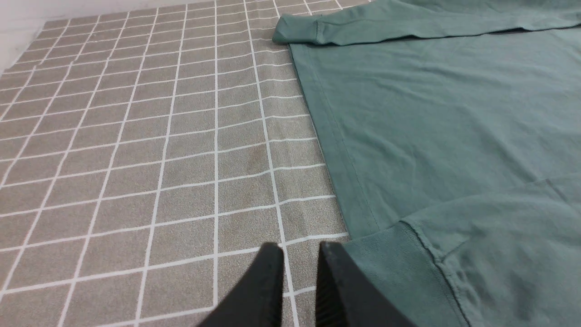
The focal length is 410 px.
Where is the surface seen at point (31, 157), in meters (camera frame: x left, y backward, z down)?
(0.253, -0.398, -0.011)

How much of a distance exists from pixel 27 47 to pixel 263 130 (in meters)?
0.452

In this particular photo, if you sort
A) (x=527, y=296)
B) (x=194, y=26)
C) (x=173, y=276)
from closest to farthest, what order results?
(x=527, y=296) < (x=173, y=276) < (x=194, y=26)

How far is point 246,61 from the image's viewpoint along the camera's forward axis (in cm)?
52.3

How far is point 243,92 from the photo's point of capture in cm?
46.0

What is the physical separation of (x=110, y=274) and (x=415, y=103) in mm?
311

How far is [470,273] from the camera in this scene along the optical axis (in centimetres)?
25.9

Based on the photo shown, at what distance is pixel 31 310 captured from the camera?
26.6 cm

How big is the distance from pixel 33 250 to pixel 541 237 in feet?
1.181

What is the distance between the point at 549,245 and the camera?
269mm

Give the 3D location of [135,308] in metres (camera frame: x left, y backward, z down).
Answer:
(0.100, -0.261, 0.089)

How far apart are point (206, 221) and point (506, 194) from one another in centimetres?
22.7

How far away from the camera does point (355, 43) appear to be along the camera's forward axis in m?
0.526

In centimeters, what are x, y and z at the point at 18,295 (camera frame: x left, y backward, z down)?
(18.4, -27.6, 8.5)

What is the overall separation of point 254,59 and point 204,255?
30.8cm

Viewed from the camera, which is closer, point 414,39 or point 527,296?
point 527,296

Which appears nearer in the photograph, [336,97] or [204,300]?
[204,300]

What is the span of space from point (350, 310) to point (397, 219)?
0.228 m

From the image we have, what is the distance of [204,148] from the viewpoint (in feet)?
1.266

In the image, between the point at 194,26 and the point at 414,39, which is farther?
the point at 194,26

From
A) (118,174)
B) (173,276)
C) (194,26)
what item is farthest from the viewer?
(194,26)

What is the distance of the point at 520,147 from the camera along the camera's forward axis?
1.140ft

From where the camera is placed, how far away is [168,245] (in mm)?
298
